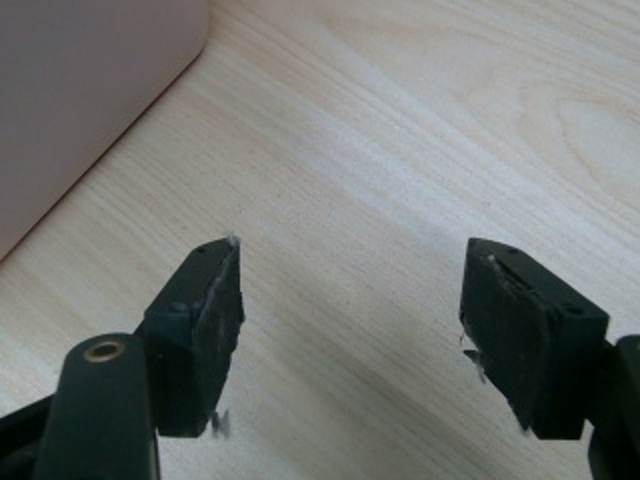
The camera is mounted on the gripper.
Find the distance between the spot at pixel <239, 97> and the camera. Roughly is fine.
The estimated depth of the spot at pixel <239, 97> from the camera is 0.15 meters.

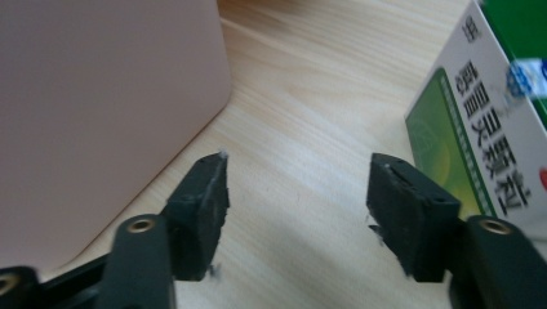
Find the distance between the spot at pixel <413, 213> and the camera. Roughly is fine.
The estimated depth of the spot at pixel <413, 213> from the camera is 0.07 meters.

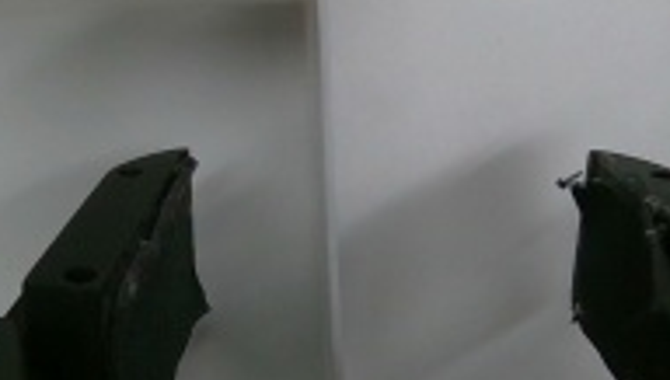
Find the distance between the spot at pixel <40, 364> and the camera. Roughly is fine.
The estimated depth of the spot at pixel <40, 364> from the camera is 0.07 meters.

